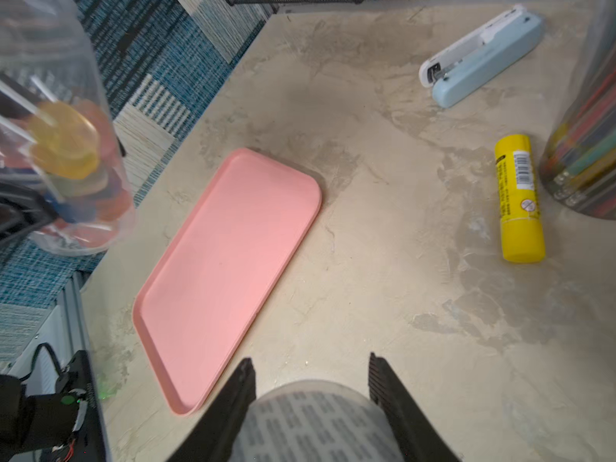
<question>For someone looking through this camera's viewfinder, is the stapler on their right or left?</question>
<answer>right</answer>
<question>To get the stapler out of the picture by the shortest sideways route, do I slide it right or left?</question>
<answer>right</answer>
